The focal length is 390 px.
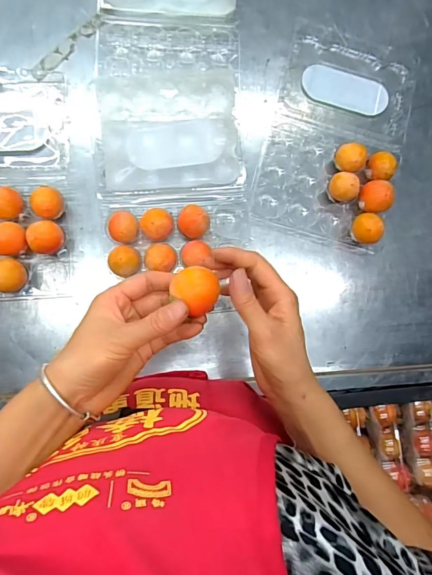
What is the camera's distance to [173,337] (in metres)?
0.35

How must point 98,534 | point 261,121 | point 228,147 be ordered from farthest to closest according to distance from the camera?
point 261,121
point 228,147
point 98,534

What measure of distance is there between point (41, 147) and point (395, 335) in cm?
56.8

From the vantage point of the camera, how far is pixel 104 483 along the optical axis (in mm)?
240

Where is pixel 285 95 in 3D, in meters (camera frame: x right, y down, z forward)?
(0.103, -0.285, 0.577)

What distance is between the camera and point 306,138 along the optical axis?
22.56 inches

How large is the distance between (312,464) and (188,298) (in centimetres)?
16.1

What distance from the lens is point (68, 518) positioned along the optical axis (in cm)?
21.4

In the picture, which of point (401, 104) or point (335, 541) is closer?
point (335, 541)

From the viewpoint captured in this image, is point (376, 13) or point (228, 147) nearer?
point (228, 147)

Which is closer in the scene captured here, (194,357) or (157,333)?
(157,333)

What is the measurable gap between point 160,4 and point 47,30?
6.54 inches

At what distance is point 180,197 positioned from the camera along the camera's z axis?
53.1 cm

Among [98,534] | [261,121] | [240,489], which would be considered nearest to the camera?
[98,534]

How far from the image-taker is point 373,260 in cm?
57.1

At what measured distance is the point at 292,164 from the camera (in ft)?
1.86

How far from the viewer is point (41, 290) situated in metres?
0.52

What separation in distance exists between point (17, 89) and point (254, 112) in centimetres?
33.6

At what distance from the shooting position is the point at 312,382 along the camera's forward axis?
0.35m

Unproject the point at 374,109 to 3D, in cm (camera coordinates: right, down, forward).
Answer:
(23.9, -27.0, 58.8)

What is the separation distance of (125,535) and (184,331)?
6.78 inches

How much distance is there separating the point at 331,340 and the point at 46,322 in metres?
0.40

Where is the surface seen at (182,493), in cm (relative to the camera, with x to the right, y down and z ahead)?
(-2.0, 12.5, 23.6)
